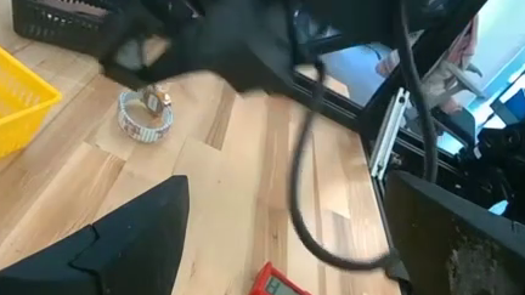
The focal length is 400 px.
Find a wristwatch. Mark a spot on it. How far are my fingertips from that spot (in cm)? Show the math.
Where the fingertips would meet: pixel (293, 189), depth ≈ 11.0 cm
Wristwatch: pixel (150, 97), depth ≈ 43.4 cm
Ahead = object depth - fingertip depth = 43.4 - 11.0 = 32.4 cm
Right of the fingertips ≈ -12.8 cm
Down from the fingertips ≈ -4.4 cm
Distance = sqrt(ahead^2 + right^2 + down^2) = sqrt(32.4^2 + (-12.8)^2 + (-4.4)^2) = 35.1 cm
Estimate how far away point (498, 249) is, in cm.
6.5
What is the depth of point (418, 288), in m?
0.09
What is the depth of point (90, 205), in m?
0.32
